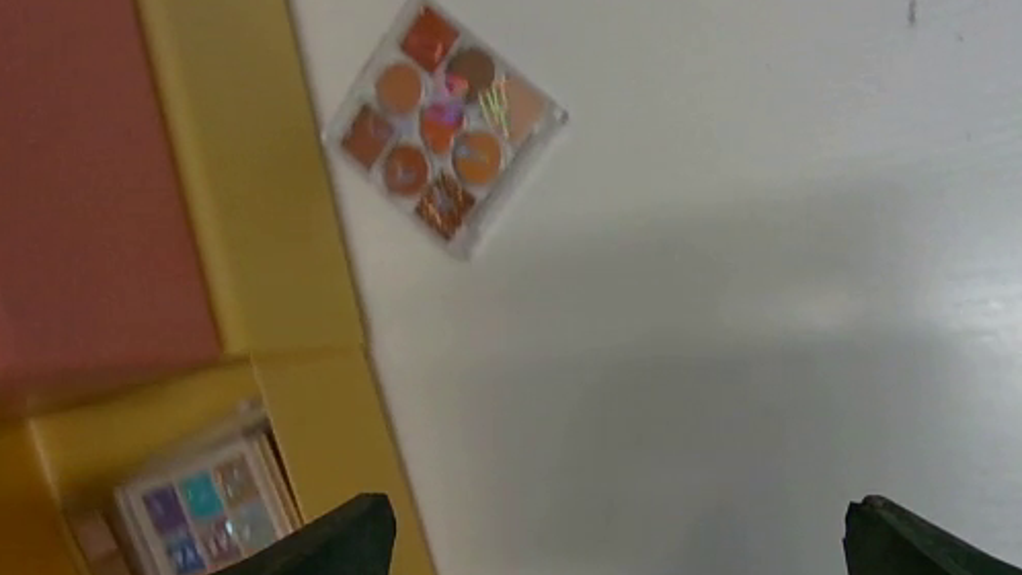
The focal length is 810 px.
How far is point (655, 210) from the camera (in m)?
0.278
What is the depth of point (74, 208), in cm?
21.3
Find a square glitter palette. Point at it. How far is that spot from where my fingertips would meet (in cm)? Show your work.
Where the fingertips would meet: pixel (617, 511), depth ≈ 14.9 cm
Square glitter palette: pixel (442, 126), depth ≈ 29.2 cm
Ahead = object depth − fingertip depth = 29.2 − 14.9 = 14.3 cm
Right of the fingertips ≈ -6.6 cm
Down from the fingertips ≈ -11.9 cm
Distance = √(ahead² + right² + down²) = √(14.3² + (-6.6)² + (-11.9)²) = 19.7 cm
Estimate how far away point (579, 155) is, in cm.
28.3
